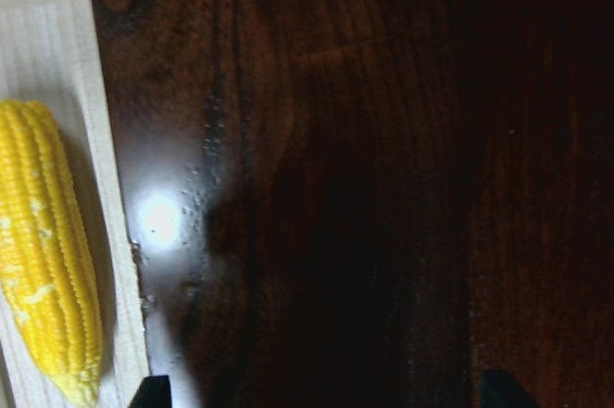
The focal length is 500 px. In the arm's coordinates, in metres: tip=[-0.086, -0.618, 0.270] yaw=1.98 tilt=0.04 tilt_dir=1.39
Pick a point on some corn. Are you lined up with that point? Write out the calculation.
Corn: at (10, 144)
Going straight down, the gripper lands at: (306, 313)
Gap right in the image ≈ -0.144 m
Gap up in the image ≈ 0.078 m
Image right, in the arm's axes = (cos(yaw), sin(yaw)) = (cos(1.98), sin(1.98)) = (-0.398, 0.917)
Image up, in the arm's axes = (-sin(yaw), cos(yaw)) = (-0.917, -0.398)
Move = gap right × image right + gap up × image up = -0.144 × (-0.398, 0.917) + 0.078 × (-0.917, -0.398) = (-0.014, -0.163) m
Goal = tip + move = (-0.086, -0.618) + (-0.014, -0.163) = (-0.100, -0.781) m
Distance to move = √((-0.014)² + (-0.163)²) = 0.164 m
Lined up (within 0.02 m)? 0.164 ≥ 0.02, so no
